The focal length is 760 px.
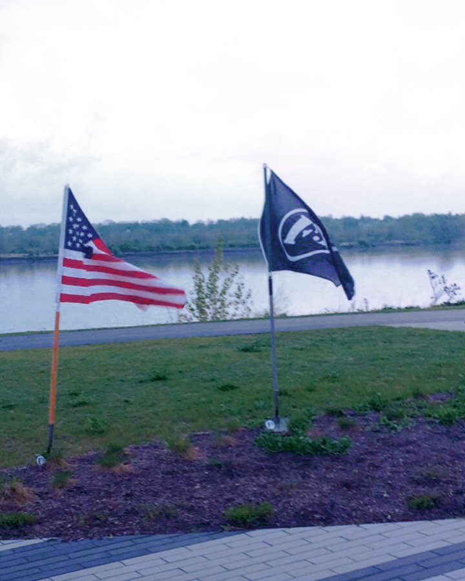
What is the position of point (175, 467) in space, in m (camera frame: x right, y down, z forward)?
(-0.50, 1.56, 6.70)

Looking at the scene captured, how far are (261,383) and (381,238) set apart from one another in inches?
1760

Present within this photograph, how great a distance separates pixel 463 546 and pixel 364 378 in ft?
18.5

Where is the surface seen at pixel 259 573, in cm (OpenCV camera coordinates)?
(17, 171, 459)

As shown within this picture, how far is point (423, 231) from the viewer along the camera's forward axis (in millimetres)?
54062

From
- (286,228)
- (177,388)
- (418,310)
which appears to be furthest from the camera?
(418,310)

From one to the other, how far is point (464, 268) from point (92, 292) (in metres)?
35.2

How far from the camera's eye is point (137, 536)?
5.31 meters

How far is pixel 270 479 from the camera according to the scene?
6.38m

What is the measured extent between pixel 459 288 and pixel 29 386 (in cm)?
1996

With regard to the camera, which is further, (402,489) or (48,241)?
(48,241)

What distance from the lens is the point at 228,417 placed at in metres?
8.55

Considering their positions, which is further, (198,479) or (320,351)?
(320,351)

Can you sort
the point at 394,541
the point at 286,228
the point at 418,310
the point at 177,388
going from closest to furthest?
the point at 394,541, the point at 286,228, the point at 177,388, the point at 418,310

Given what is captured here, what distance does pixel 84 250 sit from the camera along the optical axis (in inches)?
285

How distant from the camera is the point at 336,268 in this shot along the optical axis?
770 centimetres

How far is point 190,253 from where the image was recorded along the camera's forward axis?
43.5 m

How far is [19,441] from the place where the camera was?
7773 mm

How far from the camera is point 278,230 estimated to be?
7.82 metres

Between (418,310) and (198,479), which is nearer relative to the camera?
(198,479)

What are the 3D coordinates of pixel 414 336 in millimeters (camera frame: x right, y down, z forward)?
(3759, 951, 15648)

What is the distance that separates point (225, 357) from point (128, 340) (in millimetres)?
4993

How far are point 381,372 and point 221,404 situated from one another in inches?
118
